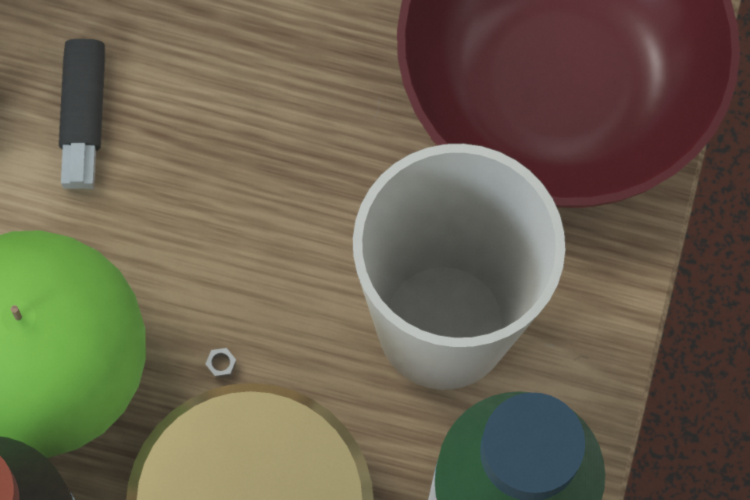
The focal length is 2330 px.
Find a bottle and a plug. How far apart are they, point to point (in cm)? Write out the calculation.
Bottle: at (519, 452), depth ≈ 68.0 cm
Plug: at (81, 111), depth ≈ 85.8 cm
Difference in the image plane ≈ 18.7 cm
Depth difference = 85.8 − 68.0 = 17.8 cm
Straight-line distance = √(difference in the image plane² + depth difference²) = √(18.7² + 17.8²) = 25.8 cm
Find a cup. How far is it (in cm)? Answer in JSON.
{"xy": [455, 260], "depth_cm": 84.5}
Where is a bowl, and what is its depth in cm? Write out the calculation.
Pixel: (573, 85)
Opposite edges: (411, 103), (729, 103)
Span in the image = 729 − 411 = 318 px
Actual span ≈ 11.5 cm
Distance from the camera = focal length × actual span / span in the image = 2330 × 11.5 / 318 = 84.3 cm
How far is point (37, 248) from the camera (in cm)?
78.8
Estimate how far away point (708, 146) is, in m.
1.622
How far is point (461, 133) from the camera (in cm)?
85.8
